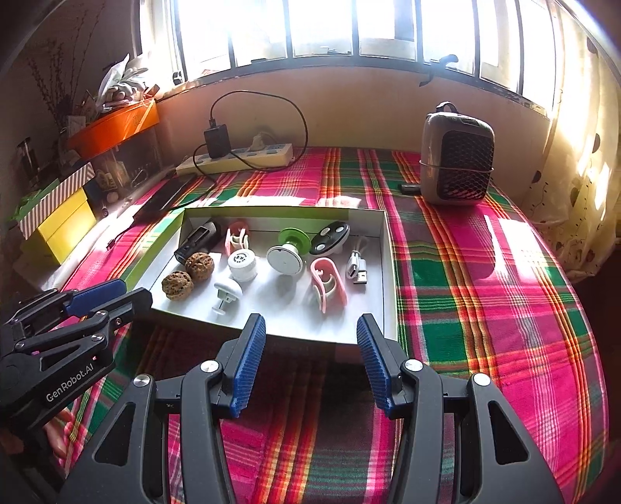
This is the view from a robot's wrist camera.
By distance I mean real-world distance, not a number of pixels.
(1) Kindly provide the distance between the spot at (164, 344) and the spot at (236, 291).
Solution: I'd say 8.5 cm.
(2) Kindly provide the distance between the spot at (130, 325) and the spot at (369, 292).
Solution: I'd say 23.9 cm.
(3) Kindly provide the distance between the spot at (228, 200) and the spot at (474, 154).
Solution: I'd say 36.3 cm.
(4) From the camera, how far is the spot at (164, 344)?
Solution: Looks like 17.5 cm.
